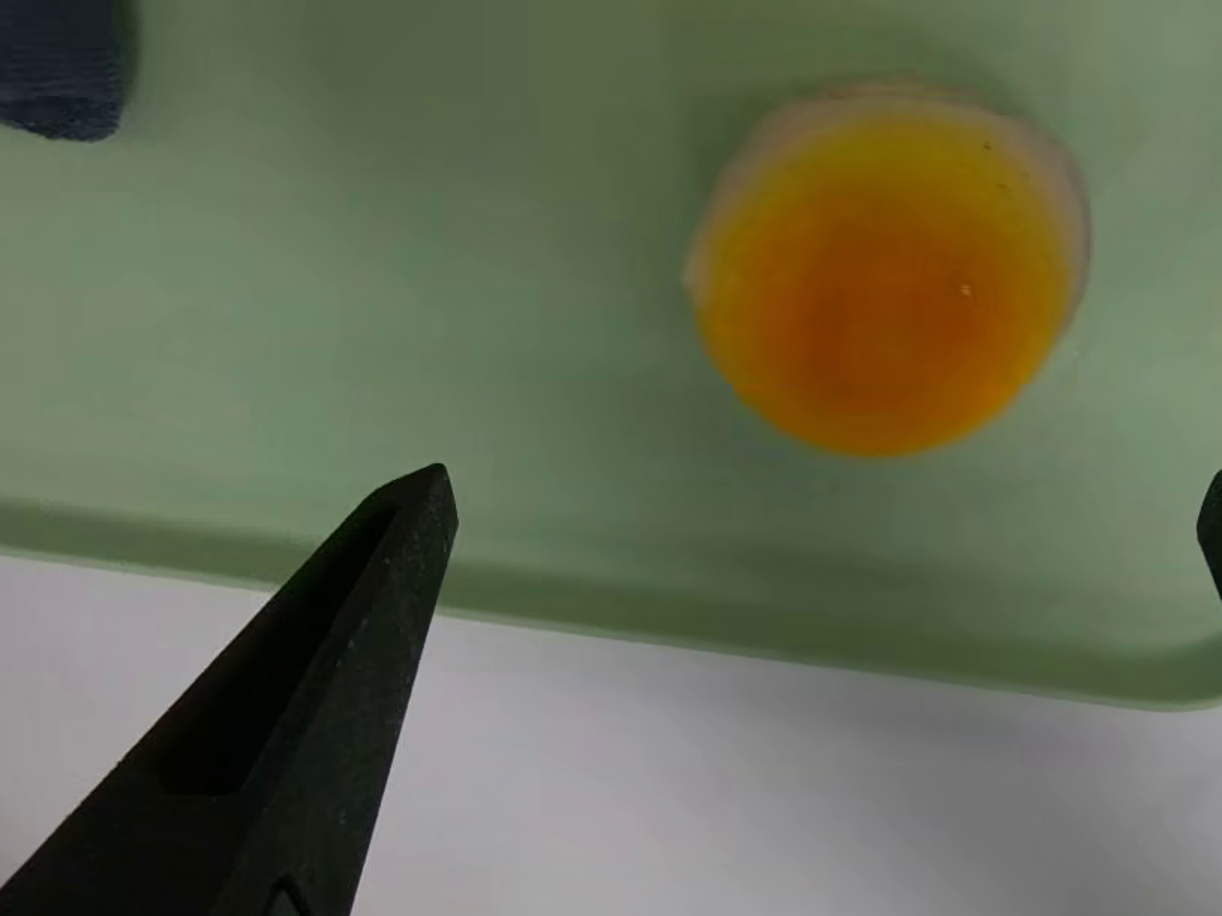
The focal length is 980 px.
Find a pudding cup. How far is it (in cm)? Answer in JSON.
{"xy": [885, 267], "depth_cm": 13.9}
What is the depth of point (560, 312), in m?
0.190
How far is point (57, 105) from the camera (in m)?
0.155
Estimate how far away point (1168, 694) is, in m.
0.213
